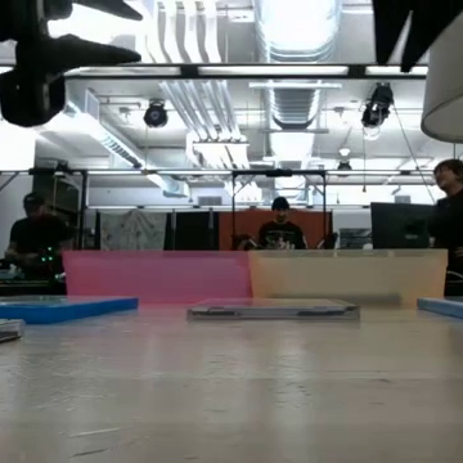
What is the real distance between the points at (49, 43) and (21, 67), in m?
0.03
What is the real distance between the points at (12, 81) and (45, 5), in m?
0.09
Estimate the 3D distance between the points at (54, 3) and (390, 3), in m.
0.30
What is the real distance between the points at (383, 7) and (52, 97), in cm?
31.3
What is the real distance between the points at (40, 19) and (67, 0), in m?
0.07
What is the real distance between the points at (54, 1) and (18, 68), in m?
0.09
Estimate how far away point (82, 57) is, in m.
0.33
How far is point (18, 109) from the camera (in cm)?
34.7
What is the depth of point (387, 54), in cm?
36.8
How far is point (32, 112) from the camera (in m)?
0.35
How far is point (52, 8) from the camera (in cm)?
37.9
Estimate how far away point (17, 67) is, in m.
0.33
